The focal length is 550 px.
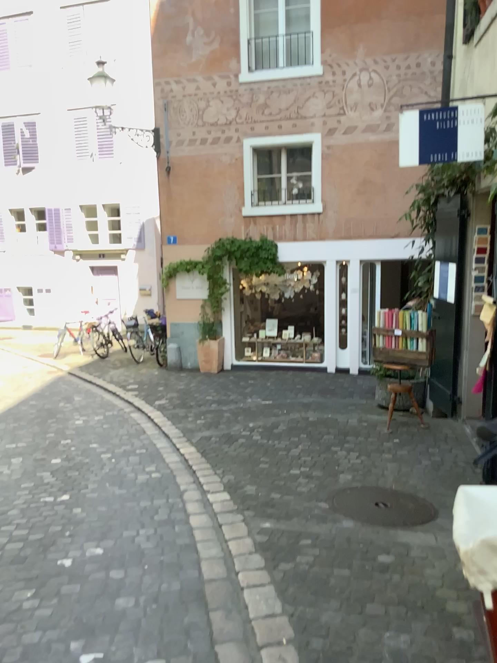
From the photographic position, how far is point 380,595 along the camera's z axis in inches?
99.0

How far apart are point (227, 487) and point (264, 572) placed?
140cm

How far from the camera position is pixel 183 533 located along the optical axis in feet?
10.9

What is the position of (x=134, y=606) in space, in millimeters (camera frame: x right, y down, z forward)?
(-529, 1272, 2531)

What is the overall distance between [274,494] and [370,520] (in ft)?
2.47

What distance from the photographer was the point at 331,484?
4184 millimetres

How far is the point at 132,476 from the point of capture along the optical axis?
4.46 m

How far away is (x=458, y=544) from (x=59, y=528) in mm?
2801

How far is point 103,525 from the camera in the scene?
349 centimetres

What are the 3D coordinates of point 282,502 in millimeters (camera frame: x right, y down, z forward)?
(223, 1181, 3758)

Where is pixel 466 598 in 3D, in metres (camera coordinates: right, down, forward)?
(0.98, 1.22, 2.50)

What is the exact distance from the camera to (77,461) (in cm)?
489

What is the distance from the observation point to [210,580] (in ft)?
9.00

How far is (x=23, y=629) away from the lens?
7.85 feet

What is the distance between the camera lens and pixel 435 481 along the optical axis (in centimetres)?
449
